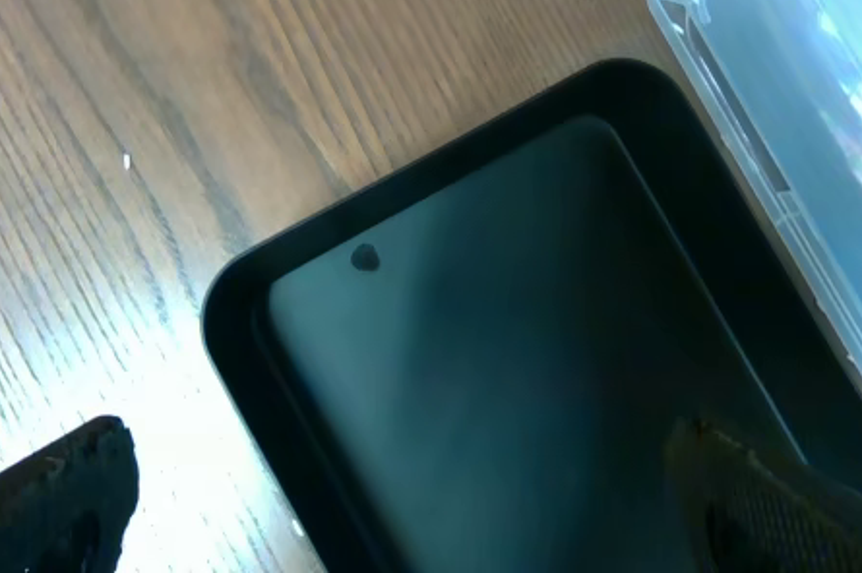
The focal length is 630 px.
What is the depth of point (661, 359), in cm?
25.6
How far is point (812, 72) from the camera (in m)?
0.270
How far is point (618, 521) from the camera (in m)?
0.249
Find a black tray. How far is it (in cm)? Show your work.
Pixel: (533, 302)
Endpoints: (313, 539), (788, 283)
Apparent span = √((788 - 313)² + (539 - 283)²) = 540 px
Real span ≈ 19.7 cm
Depth = focal length × real span / apparent span = 630 × 19.7 / 540 = 23.0 cm
